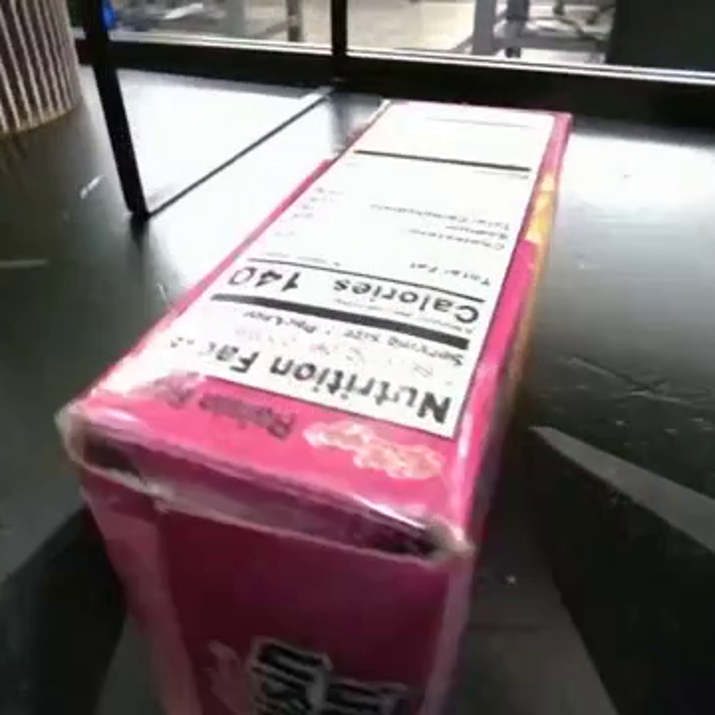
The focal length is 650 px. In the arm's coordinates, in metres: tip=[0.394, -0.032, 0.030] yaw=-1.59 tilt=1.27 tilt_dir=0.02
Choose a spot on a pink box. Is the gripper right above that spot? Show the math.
Pink box: pixel (338, 378)
Going straight down, the gripper lands at: (356, 467)
Offset right in the image ≈ -0.002 m
Offset up in the image ≈ -0.019 m (measured in the arm's xy plane; from this camera angle, the point appears above the landing spot)
Image right, in the arm's axes = (cos(yaw), sin(yaw)) = (cos(-1.59), sin(-1.59)) = (-0.019, -1.000)
Image up, in the arm's axes = (-sin(yaw), cos(yaw)) = (1.000, -0.019)
Move = offset right · image right + offset up · image up = -0.002 · (-0.019, -1.000) + (-0.019) · (1.000, -0.019) = (-0.019, 0.002) m
Goal = tip + move = (0.394, -0.032) + (-0.019, 0.002) = (0.375, -0.030) m
Distance to move = √((-0.019)² + 0.002²) = 0.019 m
Lined up (within 0.02 m)? 0.019 < 0.02, so yes
